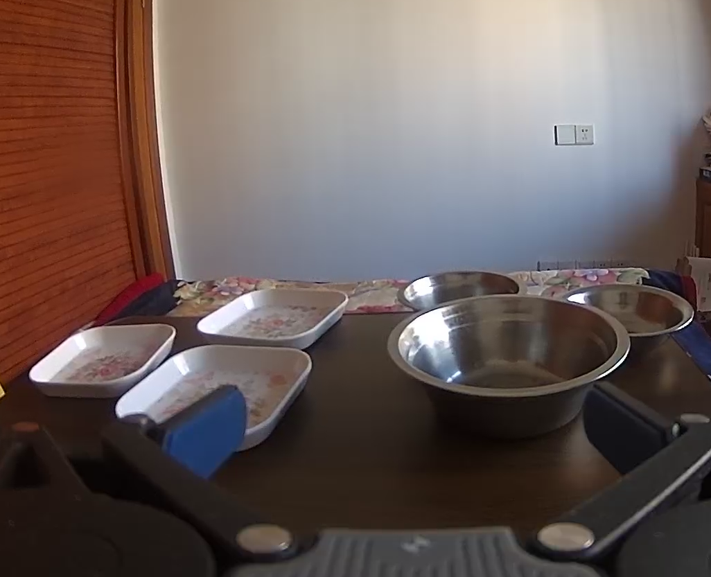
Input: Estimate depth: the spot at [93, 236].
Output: Its depth is about 1.24 meters.
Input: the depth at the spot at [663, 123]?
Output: About 1.86 meters.
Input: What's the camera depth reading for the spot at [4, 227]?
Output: Looks like 0.93 meters.
